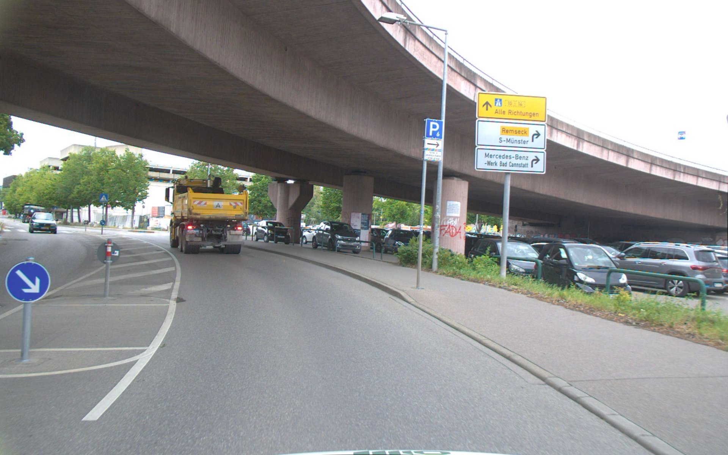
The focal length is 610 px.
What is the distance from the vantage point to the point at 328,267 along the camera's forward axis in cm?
2058

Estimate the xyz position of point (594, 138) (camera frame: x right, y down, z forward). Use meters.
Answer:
(13.68, -4.95, 37.29)

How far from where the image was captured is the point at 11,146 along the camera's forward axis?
51.1 m

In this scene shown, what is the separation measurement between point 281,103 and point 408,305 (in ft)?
43.0

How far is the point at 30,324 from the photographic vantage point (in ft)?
29.0

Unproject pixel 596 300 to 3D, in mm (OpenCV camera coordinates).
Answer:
(4127, 1335, 11124)

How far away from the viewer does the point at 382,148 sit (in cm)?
3000

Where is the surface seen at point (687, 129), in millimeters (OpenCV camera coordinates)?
(22667, -6446, 43754)

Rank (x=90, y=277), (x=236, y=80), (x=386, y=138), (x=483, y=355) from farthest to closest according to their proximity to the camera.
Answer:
(x=386, y=138) → (x=236, y=80) → (x=90, y=277) → (x=483, y=355)

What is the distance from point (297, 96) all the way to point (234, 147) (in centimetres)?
2025

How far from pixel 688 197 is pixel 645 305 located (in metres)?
46.6

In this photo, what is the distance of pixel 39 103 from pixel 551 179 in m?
30.9

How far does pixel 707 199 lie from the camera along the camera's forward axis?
174 feet

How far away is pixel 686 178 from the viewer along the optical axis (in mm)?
44307

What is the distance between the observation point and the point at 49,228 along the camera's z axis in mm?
43872

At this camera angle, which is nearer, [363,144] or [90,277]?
[90,277]

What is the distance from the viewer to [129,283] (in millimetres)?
14469

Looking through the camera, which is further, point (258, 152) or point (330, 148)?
point (258, 152)

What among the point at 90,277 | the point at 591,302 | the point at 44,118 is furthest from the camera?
the point at 44,118

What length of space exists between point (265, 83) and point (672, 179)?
3489 cm

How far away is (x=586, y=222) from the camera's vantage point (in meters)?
67.6

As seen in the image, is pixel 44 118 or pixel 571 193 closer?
pixel 44 118

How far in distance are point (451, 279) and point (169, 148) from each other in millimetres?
27193
